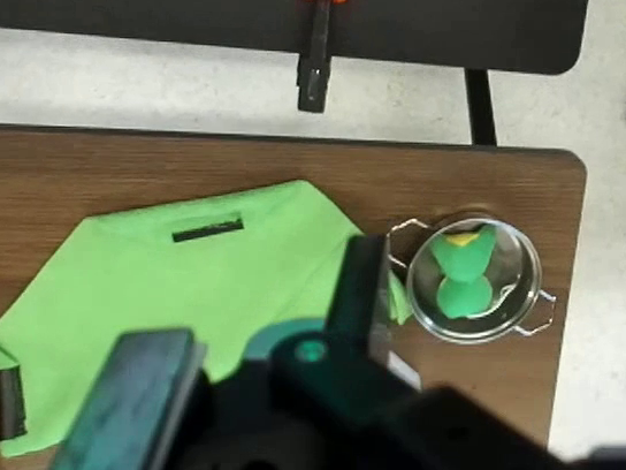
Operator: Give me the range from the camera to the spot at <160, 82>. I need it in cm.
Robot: 121.9
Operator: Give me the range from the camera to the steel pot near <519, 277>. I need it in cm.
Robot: 62.3
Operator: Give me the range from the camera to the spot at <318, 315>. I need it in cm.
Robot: 64.3
